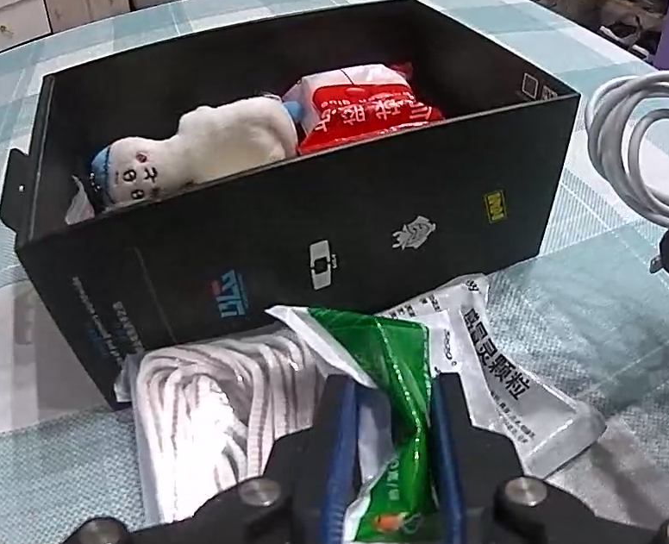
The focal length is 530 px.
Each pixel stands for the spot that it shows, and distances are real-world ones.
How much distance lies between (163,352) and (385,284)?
7.6 centimetres

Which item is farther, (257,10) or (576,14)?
(576,14)

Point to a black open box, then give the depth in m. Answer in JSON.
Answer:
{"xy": [313, 233], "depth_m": 0.150}

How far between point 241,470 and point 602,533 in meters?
0.09

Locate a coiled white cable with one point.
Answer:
(666, 146)

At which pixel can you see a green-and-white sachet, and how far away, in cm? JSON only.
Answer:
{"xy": [408, 457], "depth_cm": 11.0}

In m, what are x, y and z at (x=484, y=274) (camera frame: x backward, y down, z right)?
(-0.199, 0.001, 0.058)

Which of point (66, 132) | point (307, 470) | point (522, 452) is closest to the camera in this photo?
point (307, 470)

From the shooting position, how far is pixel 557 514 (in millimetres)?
71

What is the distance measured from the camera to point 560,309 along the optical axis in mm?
188

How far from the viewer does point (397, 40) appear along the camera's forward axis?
0.24m

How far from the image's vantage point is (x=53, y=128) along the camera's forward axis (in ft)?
0.57

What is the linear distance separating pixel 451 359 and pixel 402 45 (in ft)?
0.54

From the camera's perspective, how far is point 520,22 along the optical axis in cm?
41.6

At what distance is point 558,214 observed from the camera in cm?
22.8

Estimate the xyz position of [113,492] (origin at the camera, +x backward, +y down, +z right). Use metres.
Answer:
(-0.144, 0.068, -0.070)

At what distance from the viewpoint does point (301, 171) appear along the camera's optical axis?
5.29 inches

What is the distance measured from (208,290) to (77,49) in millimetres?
395

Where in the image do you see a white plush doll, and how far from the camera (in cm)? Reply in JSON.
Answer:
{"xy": [192, 146], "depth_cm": 21.0}

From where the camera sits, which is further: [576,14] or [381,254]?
[576,14]

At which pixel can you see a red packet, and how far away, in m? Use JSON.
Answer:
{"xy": [365, 108], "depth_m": 0.199}

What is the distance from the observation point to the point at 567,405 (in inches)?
5.64
